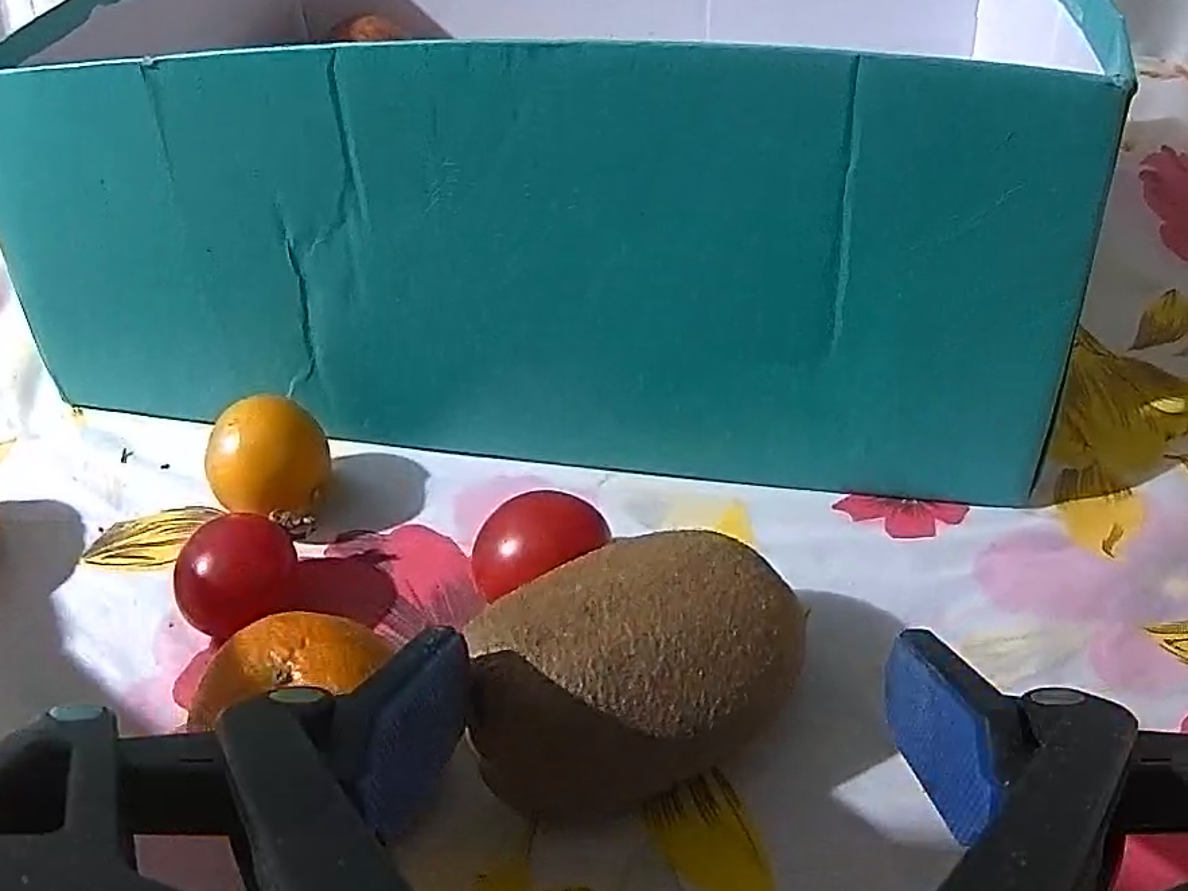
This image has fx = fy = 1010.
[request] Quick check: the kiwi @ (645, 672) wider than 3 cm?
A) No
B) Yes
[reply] B)
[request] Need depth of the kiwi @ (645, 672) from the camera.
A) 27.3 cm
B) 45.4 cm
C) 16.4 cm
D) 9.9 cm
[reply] C)
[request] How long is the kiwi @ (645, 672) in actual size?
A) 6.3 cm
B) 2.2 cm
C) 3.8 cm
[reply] A)
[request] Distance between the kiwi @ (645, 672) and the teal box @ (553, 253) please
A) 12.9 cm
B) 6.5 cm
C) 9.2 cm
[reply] C)
